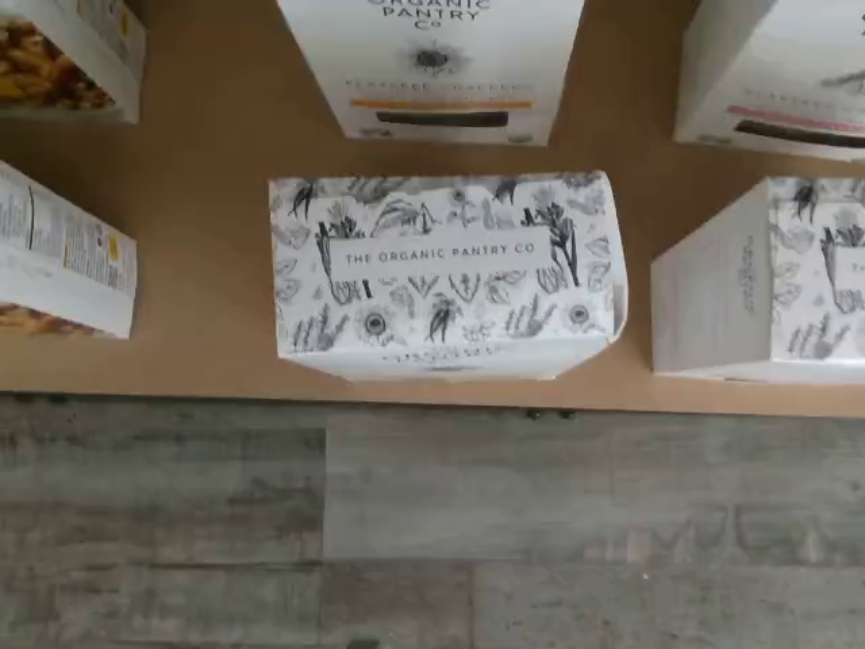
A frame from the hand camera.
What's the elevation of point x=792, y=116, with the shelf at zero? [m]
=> 0.066 meters
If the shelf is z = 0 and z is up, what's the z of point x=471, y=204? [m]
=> 0.189 meters
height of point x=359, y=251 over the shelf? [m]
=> 0.185 meters
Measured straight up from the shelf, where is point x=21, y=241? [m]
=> 0.127 meters
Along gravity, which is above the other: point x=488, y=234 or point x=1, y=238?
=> point x=488, y=234
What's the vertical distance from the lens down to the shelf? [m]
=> 0.463 meters
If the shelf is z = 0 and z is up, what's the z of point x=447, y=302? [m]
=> 0.185 meters
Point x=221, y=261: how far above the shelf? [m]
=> 0.000 meters
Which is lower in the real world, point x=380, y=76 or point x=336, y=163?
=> point x=336, y=163
